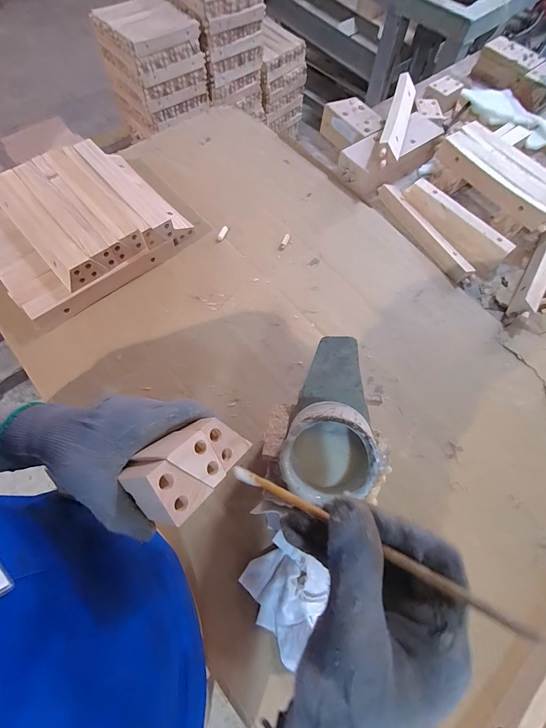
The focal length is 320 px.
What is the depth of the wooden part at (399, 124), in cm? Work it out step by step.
Edges: (408, 72), (382, 166)
Actual size ≈ 20.2 cm
Size in pixels = √((408 − 382)² + (166 − 72)²) = 98 px
Distance from the camera = focal length × actual size / size in pixels = 320 × 20.2 / 98 = 66.0 cm
